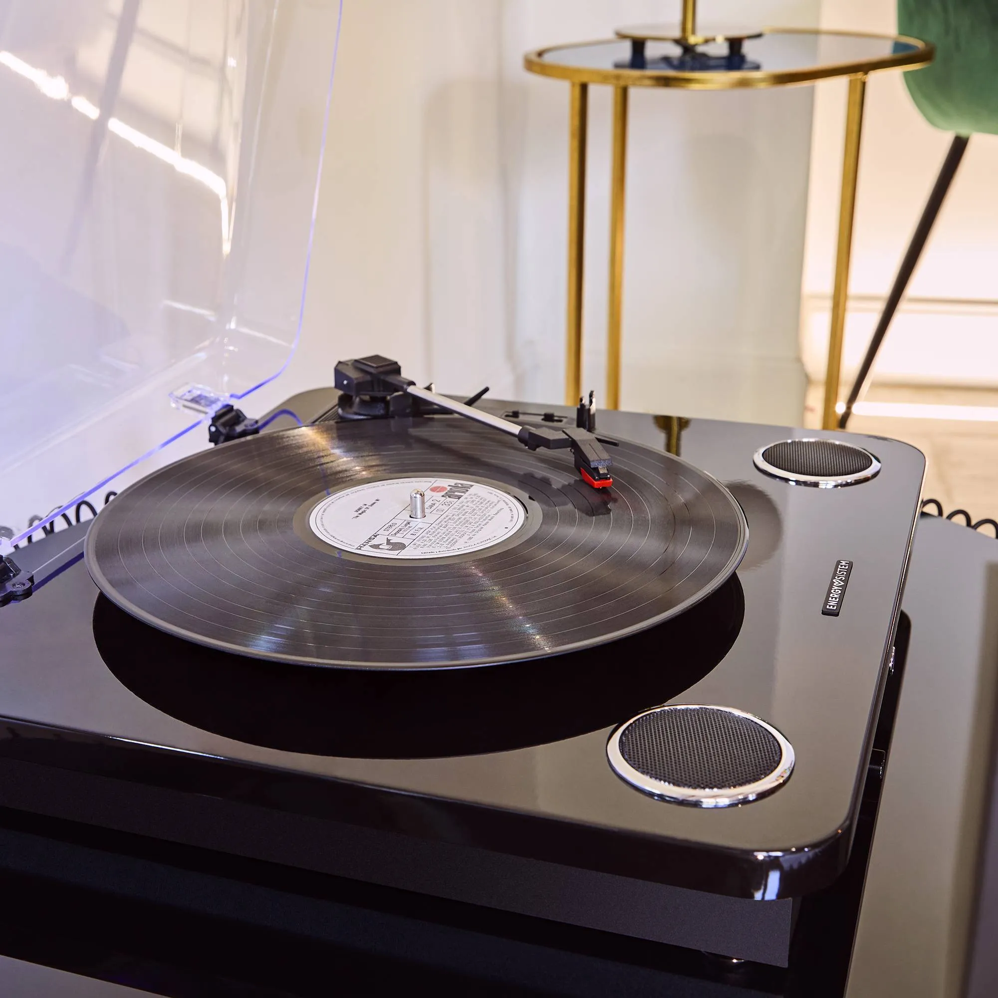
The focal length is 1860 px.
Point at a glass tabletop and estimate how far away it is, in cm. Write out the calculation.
Location: (723, 66)
Opposite edges: (529, 66), (930, 54)
Size in pixels = √((930 − 529)² + (66 − 54)²) = 401 px
Physical size ≈ 34.6 cm
Distance from the camera = focal length × physical size ÷ size in pixels = 1860 × 34.6 ÷ 401 = 160.5 cm
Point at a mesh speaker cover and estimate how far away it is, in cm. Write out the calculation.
Location: (700, 754)
Opposite edges: (607, 748), (792, 762)
Size in pixels = √((792 − 607)² + (762 − 748)²) = 186 px
Physical size ≈ 7.6 cm
Distance from the camera = focal length × physical size ÷ size in pixels = 1860 × 7.6 ÷ 186 = 76.0 cm
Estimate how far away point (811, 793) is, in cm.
74.4
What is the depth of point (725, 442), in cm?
101.0
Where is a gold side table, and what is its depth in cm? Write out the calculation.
Location: (706, 72)
Opposite edges: (566, 401), (811, 33)
Size in pixels = √((811 − 566)² + (401 − 33)²) = 442 px
Physical size ≈ 39.1 cm
Distance from the camera = focal length × physical size ÷ size in pixels = 1860 × 39.1 ÷ 442 = 164.5 cm
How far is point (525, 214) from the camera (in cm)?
209.1
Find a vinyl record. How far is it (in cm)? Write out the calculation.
Location: (395, 571)
Opposite edges: (86, 551), (744, 541)
Size in pixels = √((744 − 86)² + (551 − 541)²) = 658 px
Physical size ≈ 30.8 cm
Distance from the camera = focal length × physical size ÷ size in pixels = 1860 × 30.8 ÷ 658 = 87.1 cm
